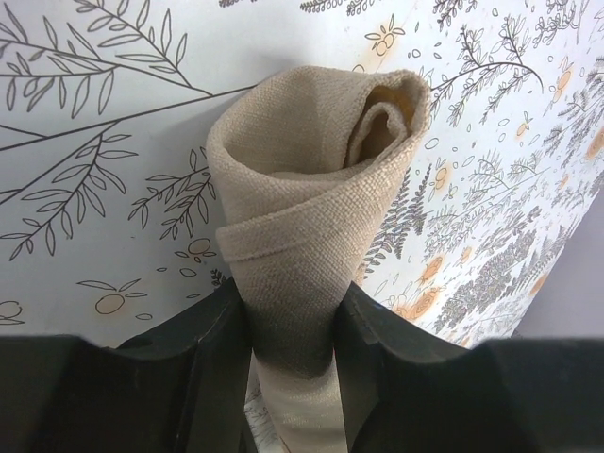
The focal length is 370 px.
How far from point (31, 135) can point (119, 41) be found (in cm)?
3.0

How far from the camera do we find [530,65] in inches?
7.92

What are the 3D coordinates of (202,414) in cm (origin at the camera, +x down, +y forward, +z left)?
(3.2, 6.4, 1.6)

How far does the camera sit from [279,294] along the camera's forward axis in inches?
4.07

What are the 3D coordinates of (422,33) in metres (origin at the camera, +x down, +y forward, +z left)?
(-0.075, 0.141, -0.049)

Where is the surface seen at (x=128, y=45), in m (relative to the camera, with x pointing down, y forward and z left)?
(-0.044, 0.087, 0.039)

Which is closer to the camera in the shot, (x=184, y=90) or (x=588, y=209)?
(x=184, y=90)

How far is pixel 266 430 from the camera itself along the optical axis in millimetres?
234

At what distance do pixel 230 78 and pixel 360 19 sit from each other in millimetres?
50

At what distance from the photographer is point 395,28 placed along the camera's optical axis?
132 mm

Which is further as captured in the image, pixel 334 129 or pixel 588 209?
pixel 588 209

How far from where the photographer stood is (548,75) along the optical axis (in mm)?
219

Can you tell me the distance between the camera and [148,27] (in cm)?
8.7

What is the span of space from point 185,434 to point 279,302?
4.8cm

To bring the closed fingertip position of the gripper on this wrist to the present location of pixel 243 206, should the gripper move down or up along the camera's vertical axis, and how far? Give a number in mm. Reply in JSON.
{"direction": "up", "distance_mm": 24}

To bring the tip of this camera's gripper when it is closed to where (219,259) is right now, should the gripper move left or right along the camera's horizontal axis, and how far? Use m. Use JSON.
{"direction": "left", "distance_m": 0.027}

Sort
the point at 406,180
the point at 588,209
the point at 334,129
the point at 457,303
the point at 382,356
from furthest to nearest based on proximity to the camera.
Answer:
1. the point at 588,209
2. the point at 457,303
3. the point at 406,180
4. the point at 334,129
5. the point at 382,356

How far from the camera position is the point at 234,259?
0.331ft

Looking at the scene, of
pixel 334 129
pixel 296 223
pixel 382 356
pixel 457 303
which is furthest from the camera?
pixel 457 303

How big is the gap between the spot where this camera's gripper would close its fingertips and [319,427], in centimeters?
7.8

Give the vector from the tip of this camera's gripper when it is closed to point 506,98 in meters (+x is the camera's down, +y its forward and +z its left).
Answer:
(-0.091, 0.054, -0.119)

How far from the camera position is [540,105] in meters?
0.232

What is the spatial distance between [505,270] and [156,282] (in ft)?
1.194

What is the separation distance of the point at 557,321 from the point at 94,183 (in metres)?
0.675

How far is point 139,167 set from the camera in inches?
4.05

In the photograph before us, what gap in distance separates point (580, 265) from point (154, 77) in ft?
2.013

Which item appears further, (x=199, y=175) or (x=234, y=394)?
(x=199, y=175)
